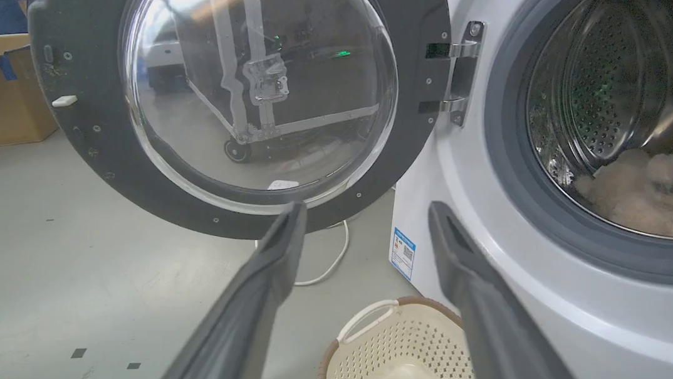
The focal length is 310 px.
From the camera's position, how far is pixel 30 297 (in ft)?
2.327

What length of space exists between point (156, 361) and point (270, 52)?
1.960 feet

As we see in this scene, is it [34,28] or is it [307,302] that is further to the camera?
[307,302]

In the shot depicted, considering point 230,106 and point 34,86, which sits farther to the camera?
point 34,86

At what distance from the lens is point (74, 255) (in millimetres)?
824

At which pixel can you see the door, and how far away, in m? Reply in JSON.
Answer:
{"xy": [85, 113], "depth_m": 0.338}

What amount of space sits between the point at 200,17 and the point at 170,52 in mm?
47

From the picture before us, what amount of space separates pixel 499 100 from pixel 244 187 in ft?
1.134

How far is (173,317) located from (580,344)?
72.6 cm

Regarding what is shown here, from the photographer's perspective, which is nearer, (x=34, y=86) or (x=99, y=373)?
(x=99, y=373)

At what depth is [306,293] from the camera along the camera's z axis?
2.303ft

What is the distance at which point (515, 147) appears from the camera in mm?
416

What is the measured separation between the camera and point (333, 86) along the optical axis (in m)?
0.335

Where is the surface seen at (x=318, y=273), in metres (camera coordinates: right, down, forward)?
(-0.045, 0.205, 0.752)

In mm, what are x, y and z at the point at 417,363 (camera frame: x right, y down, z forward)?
(148, 318, 544)

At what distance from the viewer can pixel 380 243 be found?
830mm

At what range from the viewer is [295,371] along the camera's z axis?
0.558 meters

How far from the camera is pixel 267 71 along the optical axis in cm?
32.7
